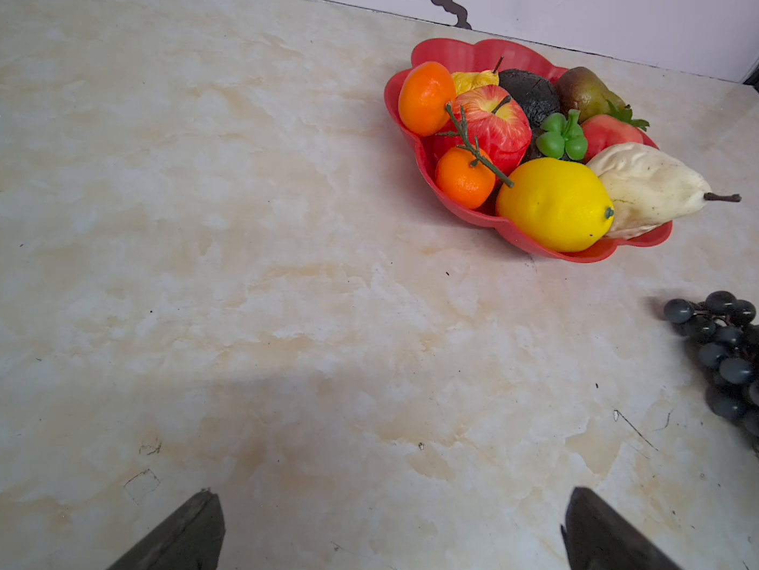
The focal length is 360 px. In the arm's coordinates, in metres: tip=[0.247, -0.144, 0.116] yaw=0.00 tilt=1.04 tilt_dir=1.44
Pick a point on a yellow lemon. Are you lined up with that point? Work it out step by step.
Yellow lemon: pixel (554, 205)
Going straight down, the gripper lands at: (344, 531)
Gap right in the picture ≈ 0.119 m
Gap up in the picture ≈ 0.171 m
Picture right, in the arm's axes = (cos(yaw), sin(yaw)) = (cos(0.00), sin(0.00)) = (1.000, 0.000)
Picture up, in the arm's axes = (-sin(yaw), cos(yaw)) = (0.000, 1.000)
Move = gap right × picture right + gap up × picture up = 0.119 × (1.000, 0.000) + 0.171 × (0.000, 1.000) = (0.119, 0.171) m
Goal = tip + move = (0.247, -0.144) + (0.119, 0.171) = (0.366, 0.027) m
Length of the move = √(0.119² + 0.171²) = 0.208 m
Lined up (within 0.02 m)? 0.208 ≥ 0.02, so no
